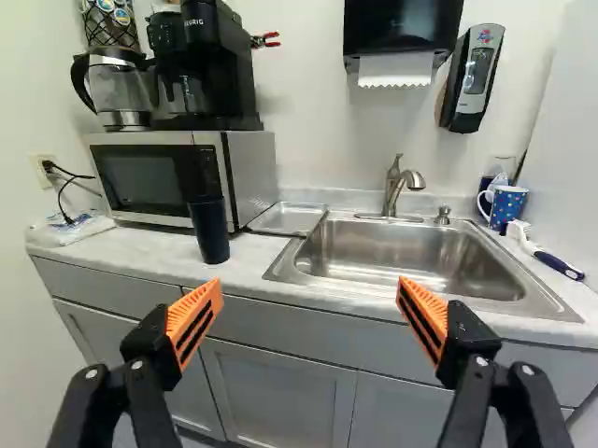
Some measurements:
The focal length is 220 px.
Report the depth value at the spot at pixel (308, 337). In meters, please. 0.517 meters.
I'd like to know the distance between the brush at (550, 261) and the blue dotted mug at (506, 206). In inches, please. 9.2 inches.
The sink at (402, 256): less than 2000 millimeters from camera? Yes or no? Yes.
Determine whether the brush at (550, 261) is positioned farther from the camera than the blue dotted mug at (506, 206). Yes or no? No.
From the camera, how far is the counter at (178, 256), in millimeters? 627 millimeters.
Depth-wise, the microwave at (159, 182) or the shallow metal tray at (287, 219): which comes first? The microwave.
